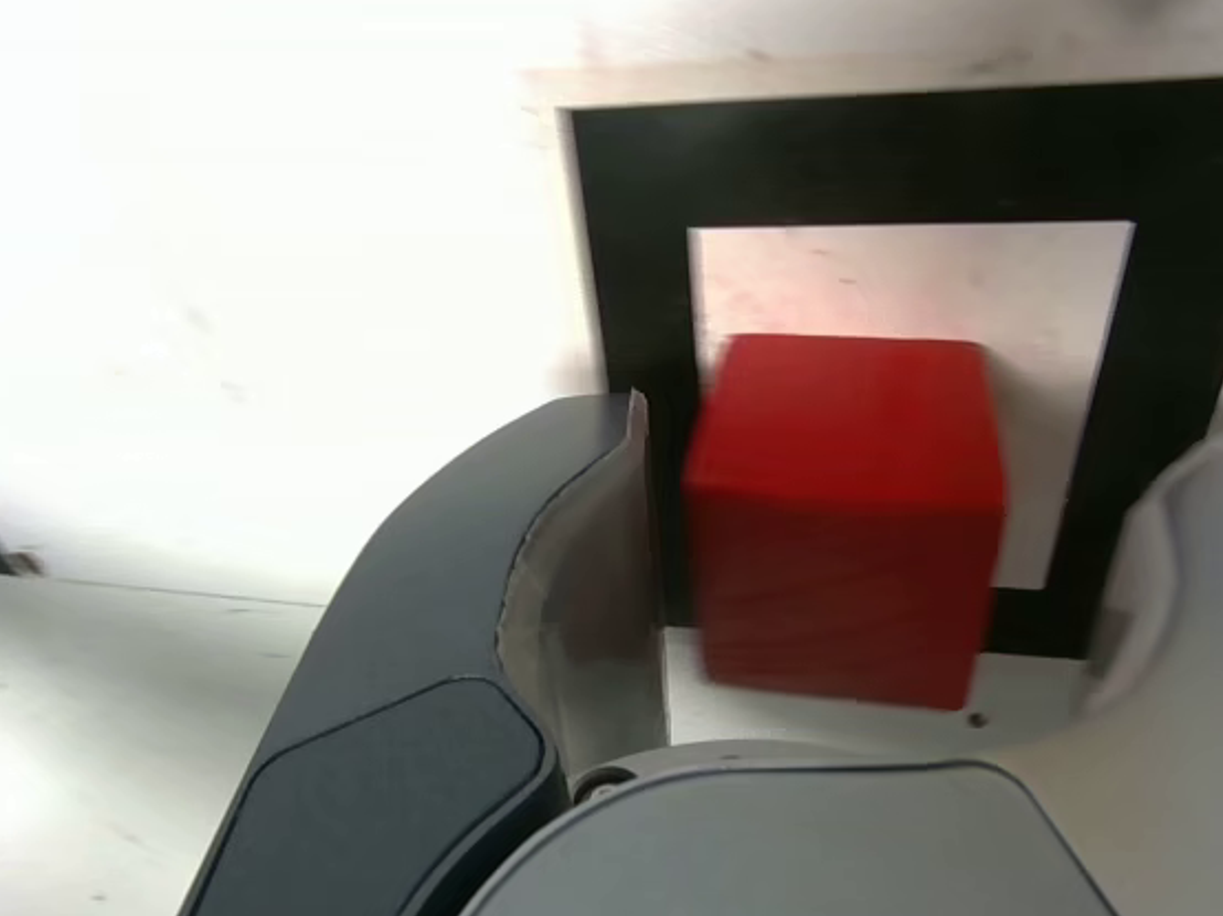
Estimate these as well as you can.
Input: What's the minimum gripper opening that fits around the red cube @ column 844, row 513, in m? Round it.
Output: Just about 0.04 metres.
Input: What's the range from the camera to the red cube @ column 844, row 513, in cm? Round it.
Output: The camera is 11 centimetres from the red cube @ column 844, row 513.
